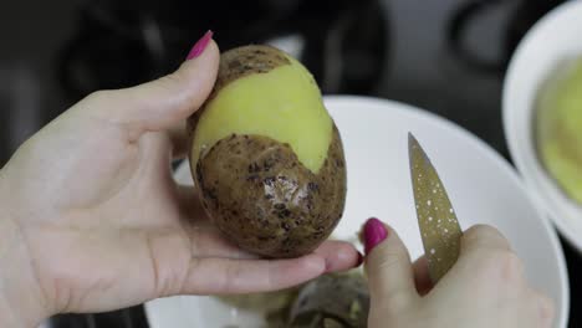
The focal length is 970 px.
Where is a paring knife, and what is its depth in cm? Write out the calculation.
Location: (433, 213)
Edge pixels: (411, 133), (447, 271)
Apparent size = √((447 − 411)² + (271 − 133)²) = 143 px
Physical size ≈ 6.6 cm
Depth = focal length × physical size / apparent size = 970 × 6.6 / 143 = 44.8 cm
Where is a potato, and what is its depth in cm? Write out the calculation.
Location: (267, 155)
Edge pixels: (245, 46), (290, 255)
Apparent size = √((290 − 245)² + (255 − 46)²) = 214 px
Physical size ≈ 9.6 cm
Depth = focal length × physical size / apparent size = 970 × 9.6 / 214 = 43.5 cm
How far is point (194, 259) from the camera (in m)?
0.479
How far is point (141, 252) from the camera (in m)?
0.465
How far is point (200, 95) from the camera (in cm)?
44.5
